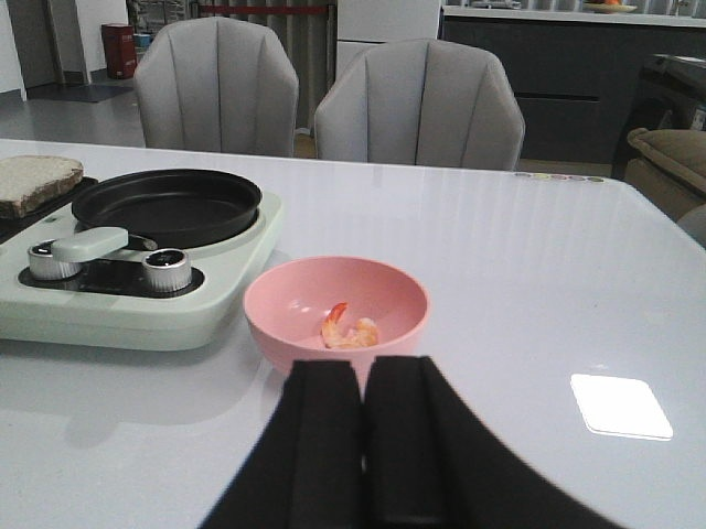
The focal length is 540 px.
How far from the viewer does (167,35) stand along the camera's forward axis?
1655 millimetres

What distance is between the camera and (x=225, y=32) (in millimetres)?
1717

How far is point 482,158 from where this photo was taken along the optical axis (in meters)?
1.24

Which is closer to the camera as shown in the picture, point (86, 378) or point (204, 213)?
point (86, 378)

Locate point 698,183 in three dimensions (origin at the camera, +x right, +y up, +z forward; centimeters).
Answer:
(80.3, 15.7, 126.1)

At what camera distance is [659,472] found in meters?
0.33

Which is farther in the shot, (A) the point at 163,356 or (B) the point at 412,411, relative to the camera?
(A) the point at 163,356

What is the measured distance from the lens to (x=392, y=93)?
1308mm

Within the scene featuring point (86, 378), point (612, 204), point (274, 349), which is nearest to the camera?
point (274, 349)

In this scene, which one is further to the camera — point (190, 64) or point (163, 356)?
point (190, 64)

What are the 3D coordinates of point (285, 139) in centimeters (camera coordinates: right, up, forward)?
(-20.3, 35.2, 170.0)

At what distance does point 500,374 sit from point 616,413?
0.08 m

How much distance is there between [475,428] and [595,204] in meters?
0.75

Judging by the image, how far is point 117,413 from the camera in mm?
360

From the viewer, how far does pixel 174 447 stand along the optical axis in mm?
336

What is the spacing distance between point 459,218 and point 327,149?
24.98 inches

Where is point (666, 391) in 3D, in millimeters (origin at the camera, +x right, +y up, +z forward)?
(232, -102, 401)

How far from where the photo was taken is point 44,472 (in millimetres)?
317

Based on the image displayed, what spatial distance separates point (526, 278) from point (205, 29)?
1502 mm

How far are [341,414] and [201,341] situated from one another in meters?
0.31

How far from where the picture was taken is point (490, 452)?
8.1cm

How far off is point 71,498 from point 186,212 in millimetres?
290

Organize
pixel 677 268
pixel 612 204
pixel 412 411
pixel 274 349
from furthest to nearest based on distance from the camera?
1. pixel 612 204
2. pixel 677 268
3. pixel 274 349
4. pixel 412 411
